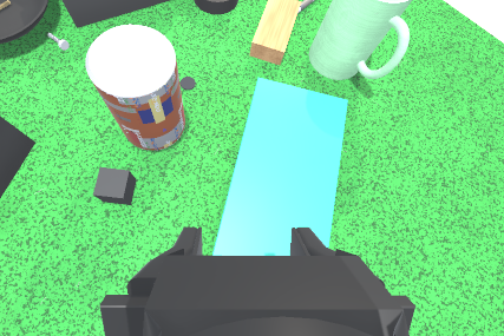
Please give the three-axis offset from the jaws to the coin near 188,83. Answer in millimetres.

59 mm left, 90 mm up, 248 mm forward

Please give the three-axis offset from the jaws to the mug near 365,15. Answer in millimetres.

131 mm right, 152 mm up, 195 mm forward

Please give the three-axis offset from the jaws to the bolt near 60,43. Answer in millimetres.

218 mm left, 138 mm up, 257 mm forward

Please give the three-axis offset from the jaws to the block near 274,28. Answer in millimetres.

52 mm right, 158 mm up, 279 mm forward

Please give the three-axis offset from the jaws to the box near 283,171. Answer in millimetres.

47 mm right, 3 mm up, 139 mm forward

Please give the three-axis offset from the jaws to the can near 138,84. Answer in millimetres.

80 mm left, 83 mm up, 109 mm forward

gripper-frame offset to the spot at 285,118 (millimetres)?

52 mm right, 52 mm up, 174 mm forward

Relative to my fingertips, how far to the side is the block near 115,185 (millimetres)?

122 mm left

